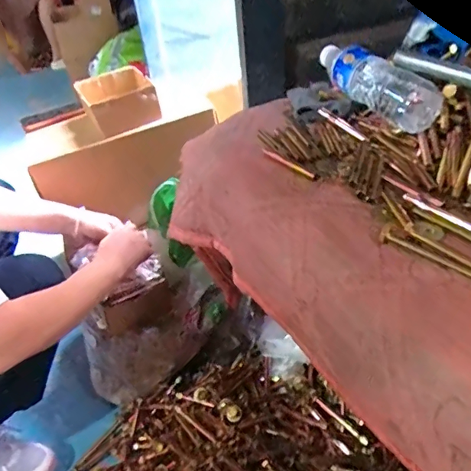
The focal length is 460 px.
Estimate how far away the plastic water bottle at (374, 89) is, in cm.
64.8
